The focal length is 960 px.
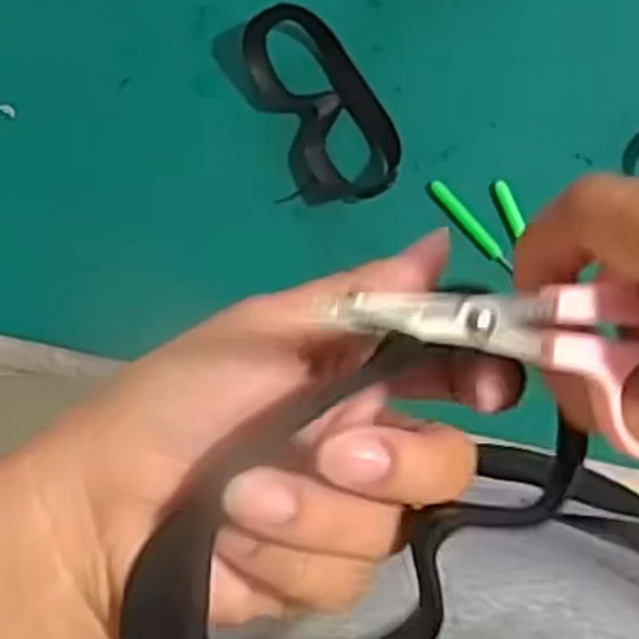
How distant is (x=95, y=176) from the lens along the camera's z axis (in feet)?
2.18

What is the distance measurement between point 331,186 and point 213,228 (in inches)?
3.49

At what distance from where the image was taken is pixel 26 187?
2.191 feet

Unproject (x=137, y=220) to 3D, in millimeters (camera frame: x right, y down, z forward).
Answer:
(-127, -69, 663)

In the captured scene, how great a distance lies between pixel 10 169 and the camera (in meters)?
0.67

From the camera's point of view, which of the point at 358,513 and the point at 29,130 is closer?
the point at 358,513

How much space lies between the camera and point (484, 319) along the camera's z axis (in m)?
0.20

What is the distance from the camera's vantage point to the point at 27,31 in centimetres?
66.6

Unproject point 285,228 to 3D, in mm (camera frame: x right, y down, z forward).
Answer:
(-23, -62, 646)

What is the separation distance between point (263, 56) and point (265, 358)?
430 millimetres

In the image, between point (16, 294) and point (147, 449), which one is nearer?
point (147, 449)

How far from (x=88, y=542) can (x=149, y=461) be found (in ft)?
0.08

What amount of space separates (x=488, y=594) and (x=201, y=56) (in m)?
0.44

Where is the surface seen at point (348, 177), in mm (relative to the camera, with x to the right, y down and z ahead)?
(18, -93, 627)

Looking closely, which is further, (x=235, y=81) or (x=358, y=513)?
(x=235, y=81)

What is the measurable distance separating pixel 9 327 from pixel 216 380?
47.7 centimetres

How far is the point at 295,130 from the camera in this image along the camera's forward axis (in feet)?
2.09

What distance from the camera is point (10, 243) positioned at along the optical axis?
668mm

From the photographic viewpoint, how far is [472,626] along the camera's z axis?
1.033 ft

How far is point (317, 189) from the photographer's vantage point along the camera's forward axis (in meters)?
0.64

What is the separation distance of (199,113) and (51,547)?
1.517 ft
